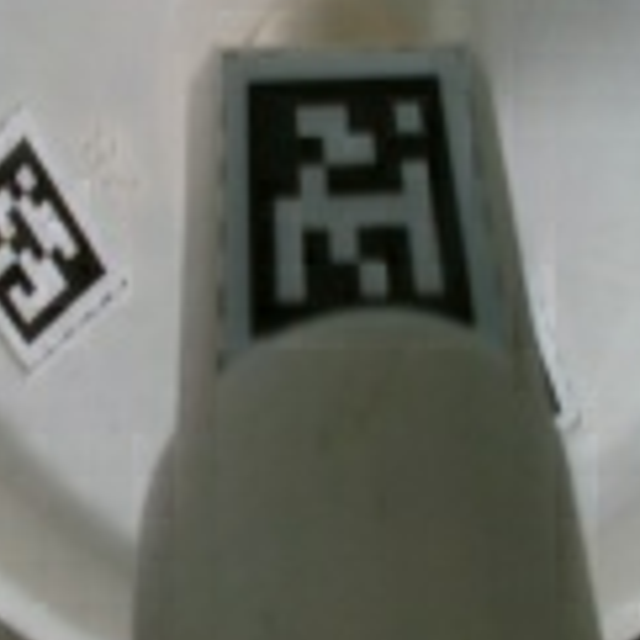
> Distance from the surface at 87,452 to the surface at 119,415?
around 0.009 m
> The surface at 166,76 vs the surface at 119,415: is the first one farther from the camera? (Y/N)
N
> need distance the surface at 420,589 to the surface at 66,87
around 0.092 m
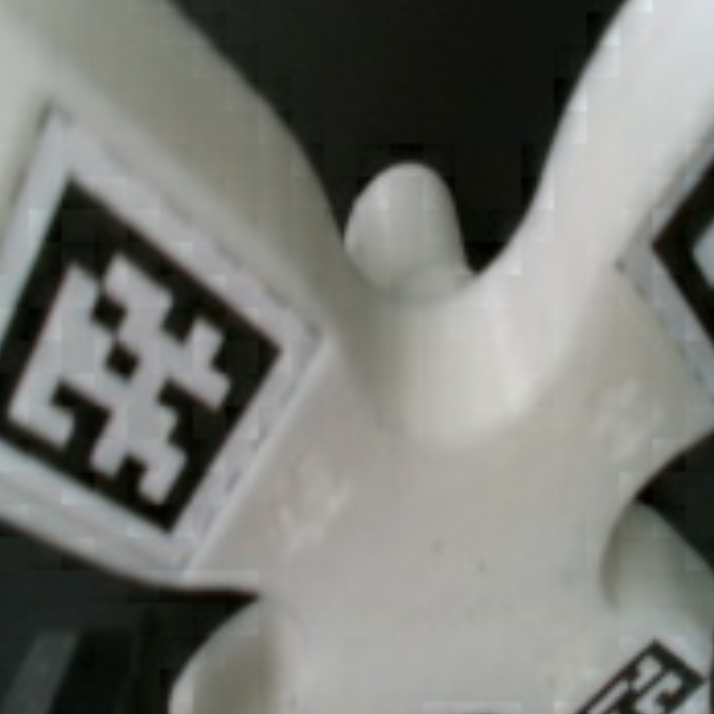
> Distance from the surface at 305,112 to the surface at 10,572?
around 0.069 m
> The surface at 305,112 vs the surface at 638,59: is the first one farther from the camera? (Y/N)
Y
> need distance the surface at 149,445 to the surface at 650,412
around 0.056 m
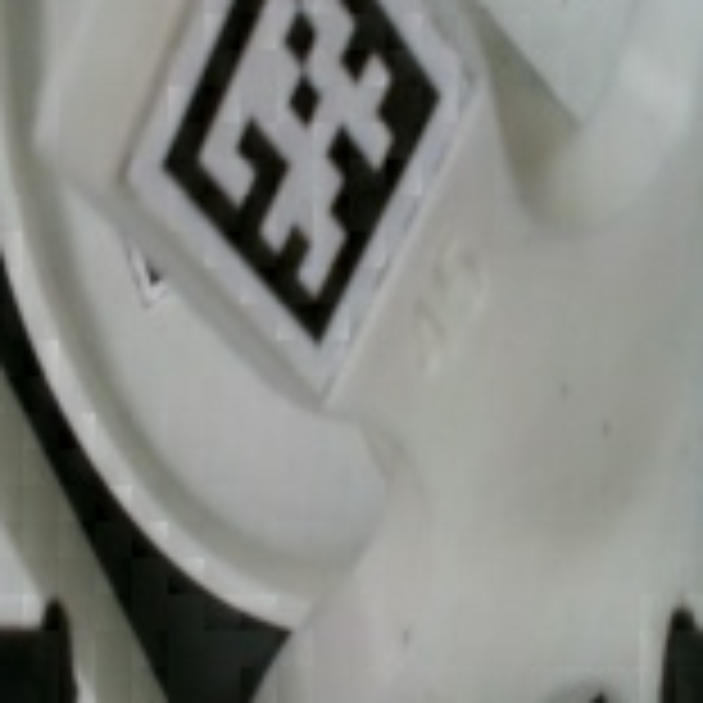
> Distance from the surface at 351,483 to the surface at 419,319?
around 0.134 m
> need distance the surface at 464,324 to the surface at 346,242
around 0.014 m
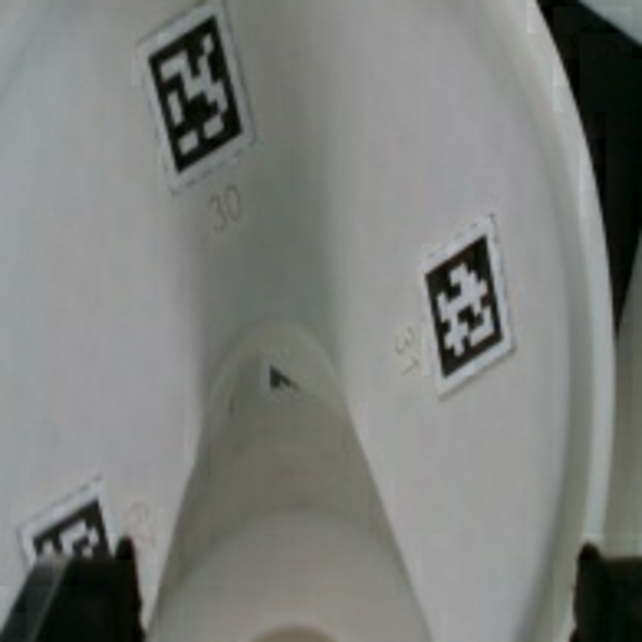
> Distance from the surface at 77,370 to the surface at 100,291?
around 0.015 m
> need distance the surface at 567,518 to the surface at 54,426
around 0.161 m
